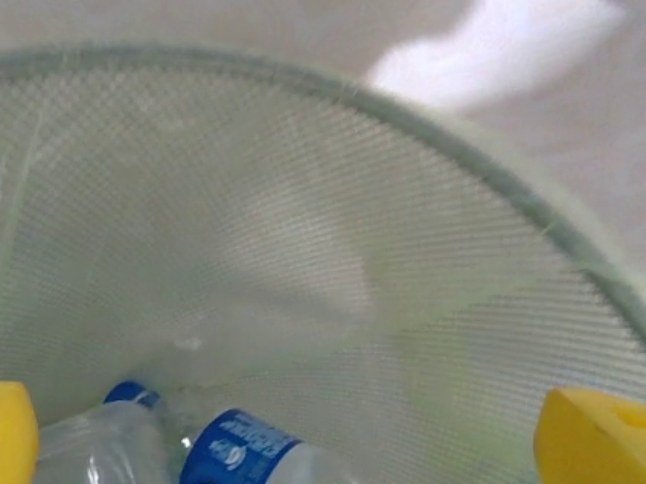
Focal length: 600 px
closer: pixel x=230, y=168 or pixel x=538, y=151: pixel x=230, y=168
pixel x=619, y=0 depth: 26.8cm
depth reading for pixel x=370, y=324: 24.5cm
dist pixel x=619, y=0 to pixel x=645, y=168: 12.6cm
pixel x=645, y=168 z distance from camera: 36.0cm
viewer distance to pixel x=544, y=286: 19.6cm
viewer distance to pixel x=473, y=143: 20.0cm
